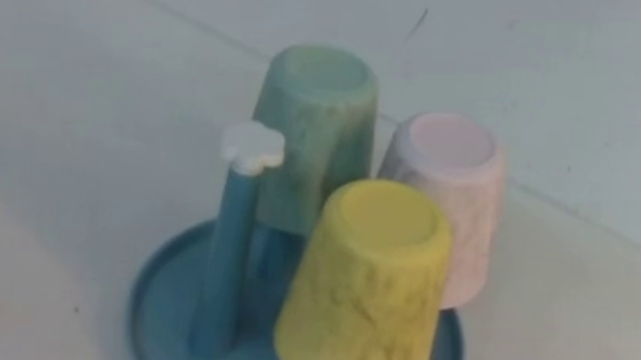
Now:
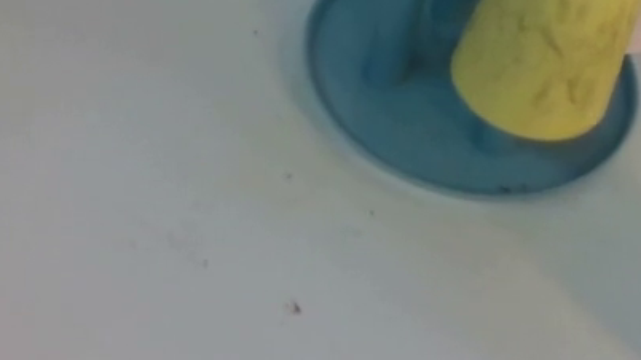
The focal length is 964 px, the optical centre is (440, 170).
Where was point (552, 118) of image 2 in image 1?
out of view
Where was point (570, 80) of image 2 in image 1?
[385, 347]
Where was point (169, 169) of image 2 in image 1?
out of view
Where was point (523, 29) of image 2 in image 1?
[336, 303]
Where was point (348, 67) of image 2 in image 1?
[173, 340]
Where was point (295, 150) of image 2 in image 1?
out of view
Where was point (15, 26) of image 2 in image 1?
out of view
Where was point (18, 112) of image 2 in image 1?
out of view
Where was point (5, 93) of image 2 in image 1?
out of view
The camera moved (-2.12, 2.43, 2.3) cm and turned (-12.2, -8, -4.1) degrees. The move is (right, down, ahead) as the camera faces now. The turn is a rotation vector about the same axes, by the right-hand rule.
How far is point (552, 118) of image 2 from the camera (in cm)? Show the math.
Match in image 1: out of view, so can't triangulate
Depth ≈ 42.5 cm
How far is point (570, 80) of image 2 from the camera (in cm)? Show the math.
Match in image 1: (385, 347)
Lens distortion: small
Without the rotation = (385, 347) rotated by (12.2, 8, 4.1) degrees = (515, 140)
Disparity in y = 140 - 80 = 60 px
Pixels from centre = 140 - 170 = -30 px
Depth = (focal length · move down - pixels from centre · move ahead) / disparity = (964 · 2.43 - (-30) · 2.3) / 60 = (2342.52 - (-69)) / 60 = 2411.52 / 60 = 40.2 cm
